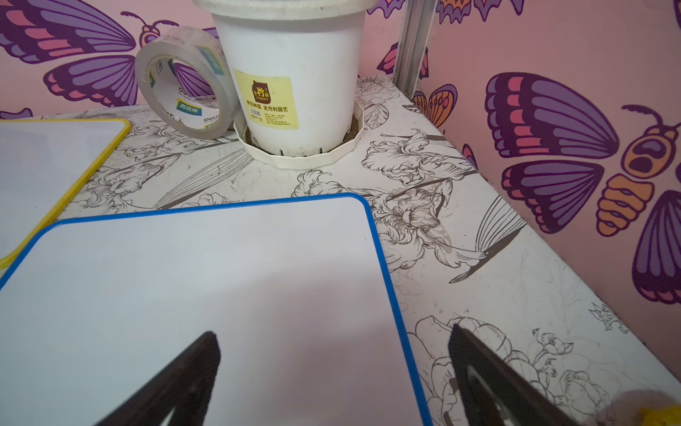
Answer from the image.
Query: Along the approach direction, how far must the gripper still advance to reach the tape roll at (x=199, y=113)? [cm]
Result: around 27.1 centimetres
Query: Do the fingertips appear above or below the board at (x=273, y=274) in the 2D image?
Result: below
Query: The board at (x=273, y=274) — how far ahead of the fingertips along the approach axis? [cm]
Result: around 9.0 centimetres
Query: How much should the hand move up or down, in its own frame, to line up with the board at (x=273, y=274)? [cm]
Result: down 4.4 centimetres
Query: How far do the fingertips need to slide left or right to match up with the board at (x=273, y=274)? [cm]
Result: left 5.2 centimetres
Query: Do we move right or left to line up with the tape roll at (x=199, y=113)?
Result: left
